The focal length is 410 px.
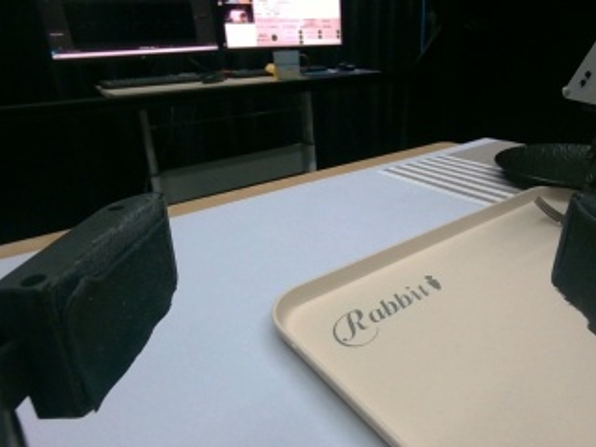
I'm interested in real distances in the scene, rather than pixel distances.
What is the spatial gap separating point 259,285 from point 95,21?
149.8 centimetres

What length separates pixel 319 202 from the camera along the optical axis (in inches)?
19.51

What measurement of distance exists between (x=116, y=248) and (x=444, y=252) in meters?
0.309

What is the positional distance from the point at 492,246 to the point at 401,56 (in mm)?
1961

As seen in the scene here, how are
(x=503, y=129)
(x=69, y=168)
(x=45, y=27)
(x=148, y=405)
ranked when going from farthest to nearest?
(x=69, y=168), (x=45, y=27), (x=503, y=129), (x=148, y=405)

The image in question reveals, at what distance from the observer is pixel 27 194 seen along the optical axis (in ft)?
5.268

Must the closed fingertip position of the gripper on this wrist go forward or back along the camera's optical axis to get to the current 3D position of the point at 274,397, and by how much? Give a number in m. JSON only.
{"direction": "forward", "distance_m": 0.108}

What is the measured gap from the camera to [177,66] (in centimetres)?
163.7

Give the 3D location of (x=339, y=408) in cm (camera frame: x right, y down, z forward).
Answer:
(2.2, 9.6, 20.7)

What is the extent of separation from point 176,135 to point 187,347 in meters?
1.615

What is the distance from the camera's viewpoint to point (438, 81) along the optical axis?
1.536 metres

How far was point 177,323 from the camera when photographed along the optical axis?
0.949ft

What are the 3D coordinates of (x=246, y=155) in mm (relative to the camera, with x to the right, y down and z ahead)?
(-223, -303, 1832)

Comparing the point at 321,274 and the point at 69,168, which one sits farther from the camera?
the point at 69,168

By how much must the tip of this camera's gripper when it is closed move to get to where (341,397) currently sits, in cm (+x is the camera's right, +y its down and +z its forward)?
(0.2, 8.7, 9.4)

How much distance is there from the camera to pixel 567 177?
49.3 centimetres

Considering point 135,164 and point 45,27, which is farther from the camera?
point 135,164

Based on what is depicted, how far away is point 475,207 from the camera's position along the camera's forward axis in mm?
440

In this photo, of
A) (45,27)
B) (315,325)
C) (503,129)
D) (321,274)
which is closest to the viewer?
(315,325)

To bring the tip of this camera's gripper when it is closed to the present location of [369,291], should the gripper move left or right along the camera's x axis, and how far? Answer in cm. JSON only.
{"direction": "right", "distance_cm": 3.3}

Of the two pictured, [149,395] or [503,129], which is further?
[503,129]

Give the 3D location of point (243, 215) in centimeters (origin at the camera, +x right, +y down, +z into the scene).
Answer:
(-6.2, -1.0, 47.5)

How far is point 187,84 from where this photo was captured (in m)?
1.359

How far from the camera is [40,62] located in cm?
143.6

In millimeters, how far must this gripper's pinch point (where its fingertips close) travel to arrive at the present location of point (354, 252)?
257

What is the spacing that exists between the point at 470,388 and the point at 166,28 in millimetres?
1645

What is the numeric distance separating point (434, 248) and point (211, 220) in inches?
9.77
